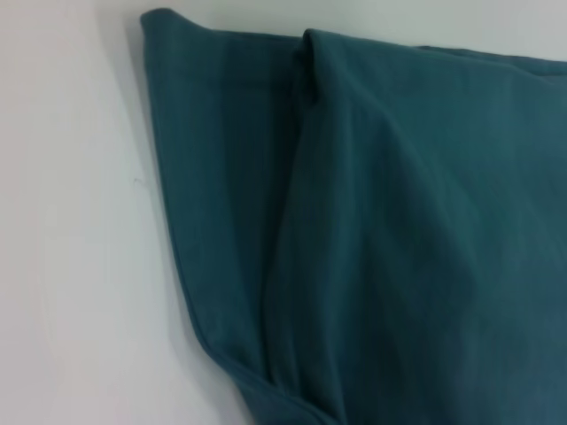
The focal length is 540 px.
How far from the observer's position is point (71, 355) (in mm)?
167

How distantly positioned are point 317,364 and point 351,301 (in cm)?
2.6

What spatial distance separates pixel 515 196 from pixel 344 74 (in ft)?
0.365

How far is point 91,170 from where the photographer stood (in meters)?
0.183

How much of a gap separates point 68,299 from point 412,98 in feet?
0.549

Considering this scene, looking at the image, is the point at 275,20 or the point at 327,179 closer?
the point at 327,179

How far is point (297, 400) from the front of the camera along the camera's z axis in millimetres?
189

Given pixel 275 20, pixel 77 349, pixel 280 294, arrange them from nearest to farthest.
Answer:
pixel 77 349 → pixel 280 294 → pixel 275 20

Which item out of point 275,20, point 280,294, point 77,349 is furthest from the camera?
point 275,20

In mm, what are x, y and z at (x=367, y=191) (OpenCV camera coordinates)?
(34, -9, 206)

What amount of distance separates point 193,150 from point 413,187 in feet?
0.290

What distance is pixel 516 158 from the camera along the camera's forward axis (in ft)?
0.904

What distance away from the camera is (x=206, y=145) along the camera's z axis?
7.89 inches

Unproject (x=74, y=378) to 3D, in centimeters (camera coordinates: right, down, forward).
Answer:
(-6.2, 4.9, 16.6)

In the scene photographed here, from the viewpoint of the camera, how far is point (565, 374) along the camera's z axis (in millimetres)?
239

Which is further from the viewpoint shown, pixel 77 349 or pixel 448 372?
pixel 448 372

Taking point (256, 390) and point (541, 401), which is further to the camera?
point (541, 401)

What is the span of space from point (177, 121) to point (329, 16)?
105mm

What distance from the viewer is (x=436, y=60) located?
262 mm

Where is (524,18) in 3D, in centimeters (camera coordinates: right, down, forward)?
(15.9, -12.9, 35.3)

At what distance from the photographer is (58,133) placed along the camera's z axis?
0.590 ft

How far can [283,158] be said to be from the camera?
216mm
